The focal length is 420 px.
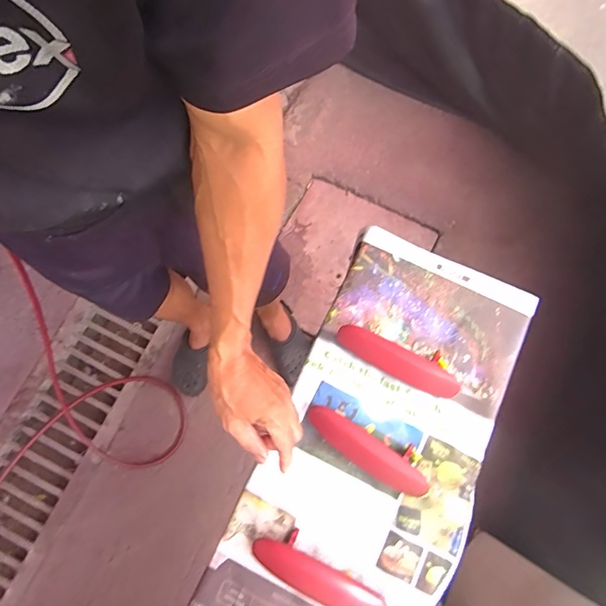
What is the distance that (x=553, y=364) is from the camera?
3.640ft

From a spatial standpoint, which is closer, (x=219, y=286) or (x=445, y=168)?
(x=219, y=286)

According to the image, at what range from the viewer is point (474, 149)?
4.606 feet

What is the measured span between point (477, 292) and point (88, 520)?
47.64 inches

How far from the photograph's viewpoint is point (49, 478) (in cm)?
121.8

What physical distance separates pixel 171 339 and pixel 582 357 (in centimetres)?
113.1

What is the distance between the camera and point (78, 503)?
3.891ft

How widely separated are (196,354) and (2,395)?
2.050ft

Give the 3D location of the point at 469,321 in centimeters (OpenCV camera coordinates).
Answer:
(22.7, 2.5, 57.4)

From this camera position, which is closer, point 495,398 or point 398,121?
point 495,398

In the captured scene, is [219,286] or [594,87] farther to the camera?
[594,87]

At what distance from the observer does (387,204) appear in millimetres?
1395

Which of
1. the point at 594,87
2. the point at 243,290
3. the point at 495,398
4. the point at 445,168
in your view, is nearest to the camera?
the point at 243,290

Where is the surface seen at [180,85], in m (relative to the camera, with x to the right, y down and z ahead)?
(-0.077, -0.136, 0.263)

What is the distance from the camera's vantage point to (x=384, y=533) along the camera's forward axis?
1.658ft

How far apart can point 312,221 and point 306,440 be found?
3.190ft

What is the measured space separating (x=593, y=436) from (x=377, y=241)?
2.599ft

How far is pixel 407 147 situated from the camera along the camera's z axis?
1.447 m

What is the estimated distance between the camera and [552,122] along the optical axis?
1139 mm

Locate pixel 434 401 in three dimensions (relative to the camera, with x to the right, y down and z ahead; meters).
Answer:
(0.171, 0.129, 0.546)

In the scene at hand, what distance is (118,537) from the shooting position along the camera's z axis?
1176mm

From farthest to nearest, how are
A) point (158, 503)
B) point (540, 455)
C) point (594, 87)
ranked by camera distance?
1. point (158, 503)
2. point (540, 455)
3. point (594, 87)

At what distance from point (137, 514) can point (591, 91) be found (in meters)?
1.587
